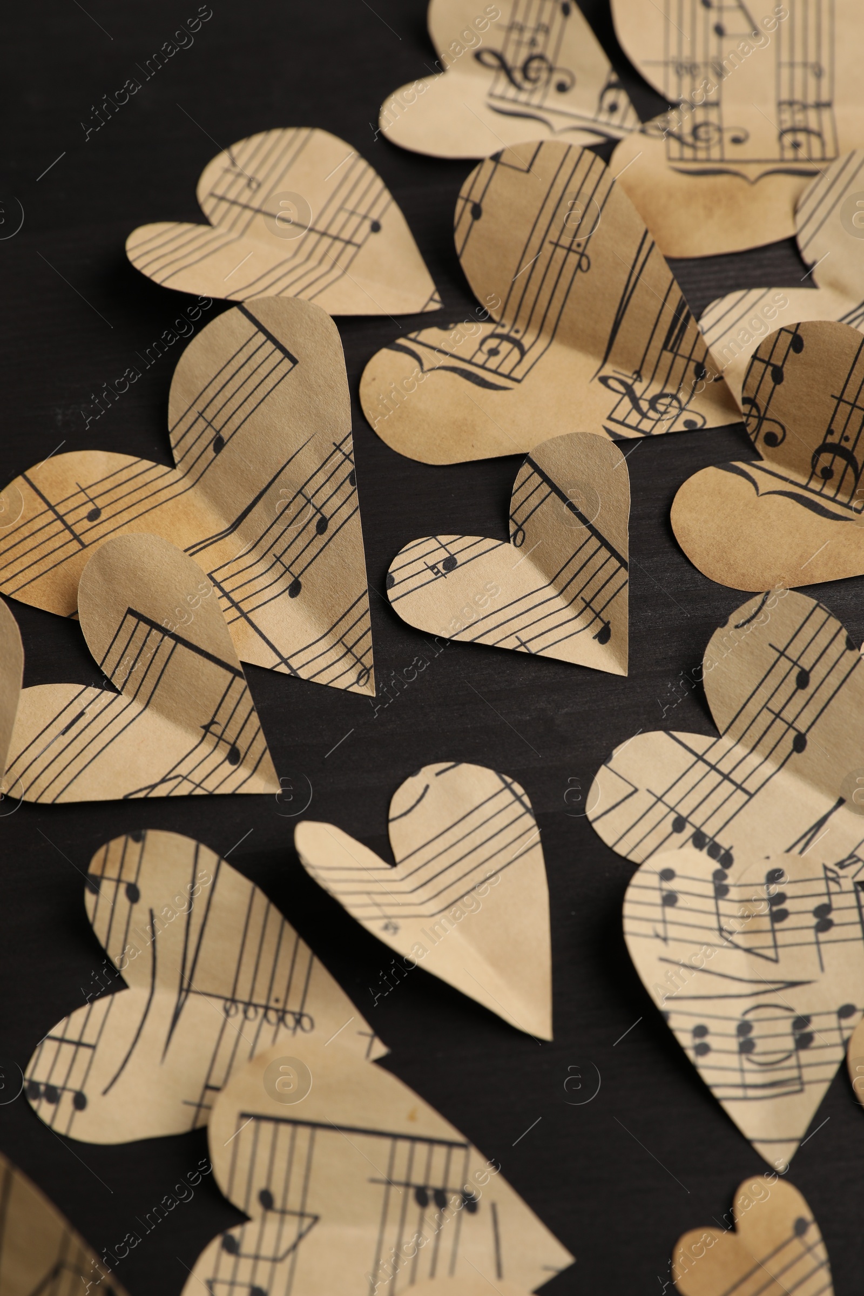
**Question:** Say the depth of point (484, 464).
a: 27.0 centimeters
b: 14.3 centimeters
**Answer:** a

**Question:** Compared with the heart-shaped paper cutout at (547, 324), is point (197, 984) closer to the camera?
a: Yes
b: No
**Answer:** a

**Question:** Range to point (766, 143)?
a: 14.5 centimeters
b: 119.9 centimeters
c: 59.3 centimeters
d: 29.4 centimeters
**Answer:** d

